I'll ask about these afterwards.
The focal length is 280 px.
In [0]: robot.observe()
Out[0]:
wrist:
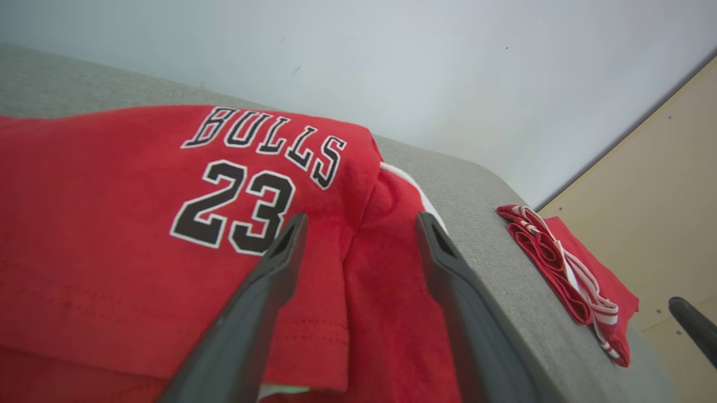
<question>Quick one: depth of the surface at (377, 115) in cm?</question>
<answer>52.6 cm.</answer>
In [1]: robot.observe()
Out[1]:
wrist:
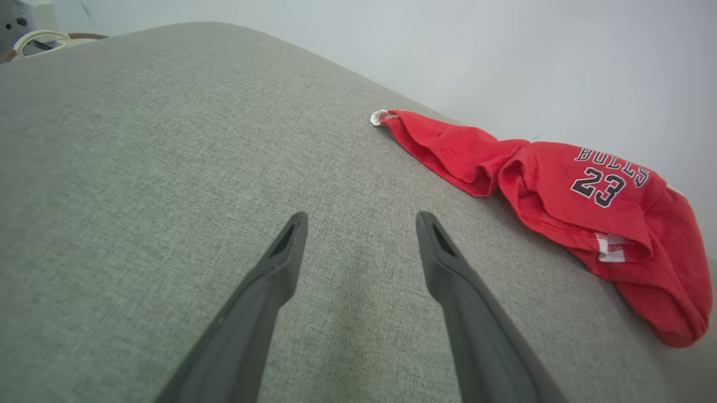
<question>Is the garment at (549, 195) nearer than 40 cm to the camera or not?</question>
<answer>Yes.</answer>
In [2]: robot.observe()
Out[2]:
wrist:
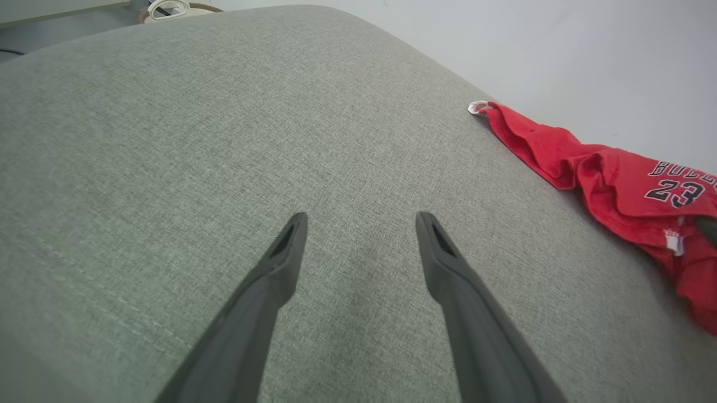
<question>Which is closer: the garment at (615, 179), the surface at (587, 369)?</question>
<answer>The surface at (587, 369).</answer>
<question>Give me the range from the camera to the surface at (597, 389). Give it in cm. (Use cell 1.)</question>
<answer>14.6 cm.</answer>
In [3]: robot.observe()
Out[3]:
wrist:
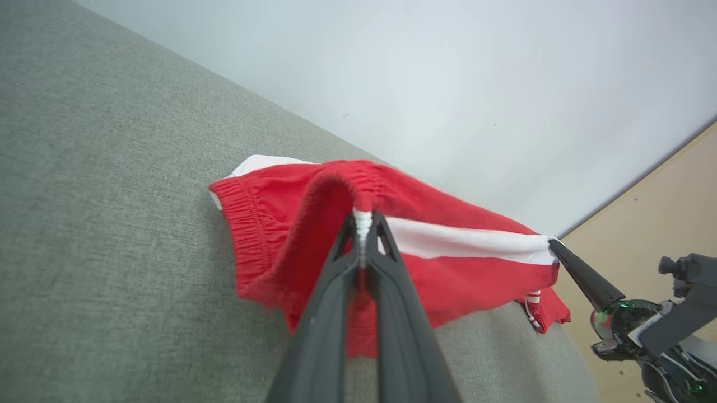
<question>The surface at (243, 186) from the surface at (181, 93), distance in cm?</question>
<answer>14.0 cm.</answer>
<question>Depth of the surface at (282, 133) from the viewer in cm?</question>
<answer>31.0 cm.</answer>
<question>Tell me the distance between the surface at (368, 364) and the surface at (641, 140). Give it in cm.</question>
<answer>139.1 cm.</answer>
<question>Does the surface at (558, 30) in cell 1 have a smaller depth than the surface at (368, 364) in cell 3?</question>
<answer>No.</answer>
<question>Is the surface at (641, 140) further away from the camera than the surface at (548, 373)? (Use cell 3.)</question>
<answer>Yes.</answer>
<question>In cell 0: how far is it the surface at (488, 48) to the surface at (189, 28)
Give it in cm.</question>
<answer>49.6 cm.</answer>
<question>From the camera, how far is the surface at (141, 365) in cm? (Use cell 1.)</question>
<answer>9.8 cm.</answer>
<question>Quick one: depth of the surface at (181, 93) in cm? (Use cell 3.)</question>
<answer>24.1 cm.</answer>
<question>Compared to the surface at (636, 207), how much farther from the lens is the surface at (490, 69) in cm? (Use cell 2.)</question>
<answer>30.1 cm.</answer>
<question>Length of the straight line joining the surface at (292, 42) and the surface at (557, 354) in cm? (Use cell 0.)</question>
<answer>45.8 cm.</answer>
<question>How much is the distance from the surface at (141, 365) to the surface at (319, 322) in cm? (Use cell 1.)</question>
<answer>6.9 cm.</answer>
